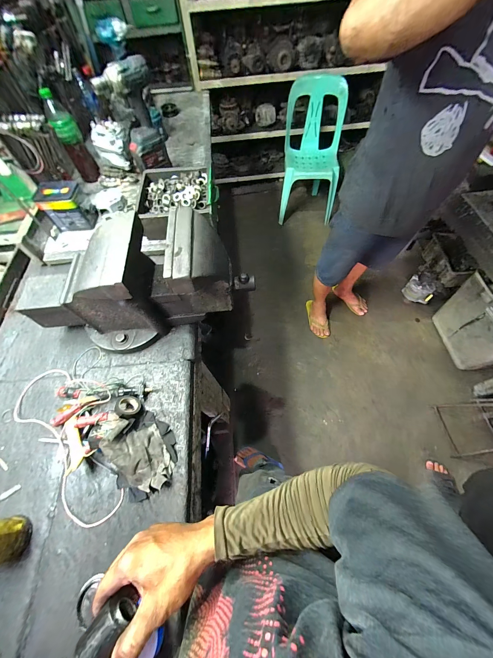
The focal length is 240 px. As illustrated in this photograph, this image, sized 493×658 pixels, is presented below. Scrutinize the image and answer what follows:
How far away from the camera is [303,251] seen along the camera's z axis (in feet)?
7.026

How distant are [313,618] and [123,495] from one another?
49.7 cm

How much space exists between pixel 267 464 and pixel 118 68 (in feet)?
5.069

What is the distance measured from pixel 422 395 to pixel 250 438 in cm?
107.8

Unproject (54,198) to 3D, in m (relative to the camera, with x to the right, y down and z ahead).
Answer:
(-0.611, -0.416, 0.770)

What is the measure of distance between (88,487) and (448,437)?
1.690m

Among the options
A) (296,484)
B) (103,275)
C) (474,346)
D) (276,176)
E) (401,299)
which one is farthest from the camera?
(276,176)

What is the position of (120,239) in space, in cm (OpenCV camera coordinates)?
(-25.9, -18.5, 49.8)

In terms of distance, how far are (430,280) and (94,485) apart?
1943 mm

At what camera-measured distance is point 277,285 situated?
195.0cm

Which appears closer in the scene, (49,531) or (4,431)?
(49,531)

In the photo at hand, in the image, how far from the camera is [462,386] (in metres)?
1.463

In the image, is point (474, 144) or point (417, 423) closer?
point (474, 144)

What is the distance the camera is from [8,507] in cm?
53.3

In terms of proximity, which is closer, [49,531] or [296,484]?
[296,484]

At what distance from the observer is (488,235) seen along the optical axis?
1258 mm

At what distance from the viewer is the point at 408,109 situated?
651 millimetres

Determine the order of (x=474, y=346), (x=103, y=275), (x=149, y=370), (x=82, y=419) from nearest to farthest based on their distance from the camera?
(x=103, y=275)
(x=82, y=419)
(x=149, y=370)
(x=474, y=346)

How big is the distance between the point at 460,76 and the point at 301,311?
4.534 ft

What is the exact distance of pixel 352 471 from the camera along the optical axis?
312mm

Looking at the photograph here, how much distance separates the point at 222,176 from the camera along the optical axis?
217.6 centimetres

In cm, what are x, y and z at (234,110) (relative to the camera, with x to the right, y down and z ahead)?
(-9.5, -177.4, 196.8)

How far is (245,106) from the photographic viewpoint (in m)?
1.982
